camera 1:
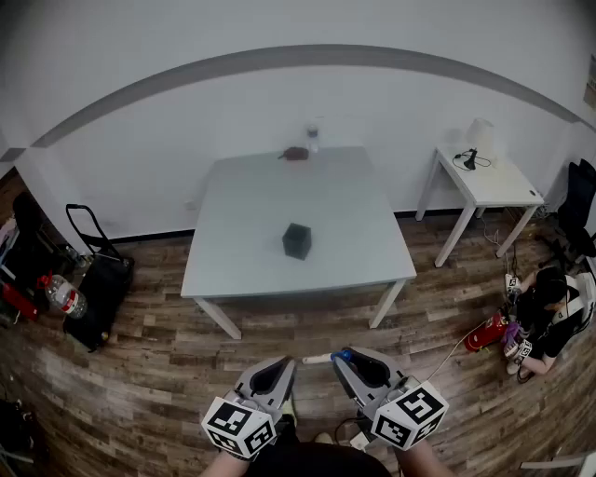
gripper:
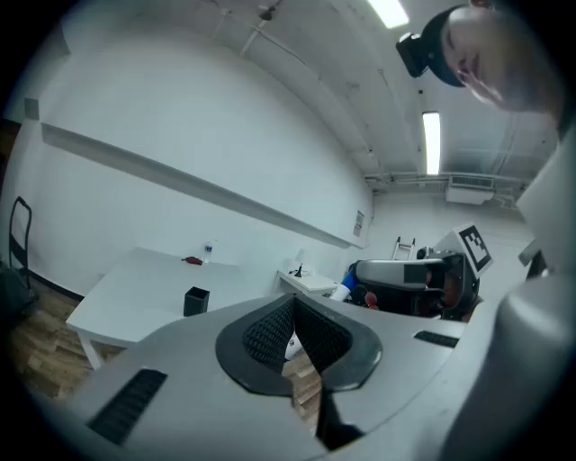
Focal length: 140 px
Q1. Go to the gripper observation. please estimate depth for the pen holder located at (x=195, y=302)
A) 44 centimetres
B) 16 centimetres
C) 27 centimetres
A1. A) 44 centimetres

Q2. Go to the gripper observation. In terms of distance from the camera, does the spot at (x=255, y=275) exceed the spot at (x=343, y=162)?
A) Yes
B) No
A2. B) No

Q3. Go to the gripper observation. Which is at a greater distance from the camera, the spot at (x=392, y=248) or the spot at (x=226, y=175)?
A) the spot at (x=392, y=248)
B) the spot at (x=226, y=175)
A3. A) the spot at (x=392, y=248)

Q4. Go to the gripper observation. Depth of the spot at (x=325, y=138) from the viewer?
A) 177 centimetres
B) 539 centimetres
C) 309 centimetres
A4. A) 177 centimetres

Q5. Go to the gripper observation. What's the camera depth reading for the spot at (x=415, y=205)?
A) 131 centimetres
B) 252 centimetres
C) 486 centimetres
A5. B) 252 centimetres

